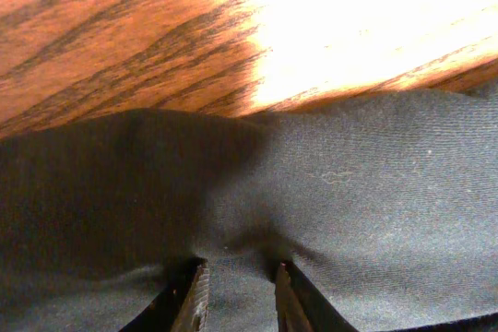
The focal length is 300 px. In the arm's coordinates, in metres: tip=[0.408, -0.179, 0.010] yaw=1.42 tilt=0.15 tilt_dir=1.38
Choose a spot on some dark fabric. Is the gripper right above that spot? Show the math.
Dark fabric: at (377, 188)
Spot straight below the gripper: (240, 269)
Error right in the image ≈ 0.041 m
Error up in the image ≈ 0.028 m
Image right, in the arm's axes = (cos(yaw), sin(yaw)) = (cos(1.42), sin(1.42)) = (0.150, 0.989)
Image up, in the arm's axes = (-sin(yaw), cos(yaw)) = (-0.989, 0.150)
Move = error right × image right + error up × image up = 0.041 × (0.150, 0.989) + 0.028 × (-0.989, 0.150) = (-0.022, 0.045) m
Target = tip + move = (0.408, -0.179) + (-0.022, 0.045) = (0.386, -0.134) m
Distance to move = √((-0.022)² + 0.045²) = 0.050 m
Lined up (within 0.02 m)? 0.050 ≥ 0.02, so no
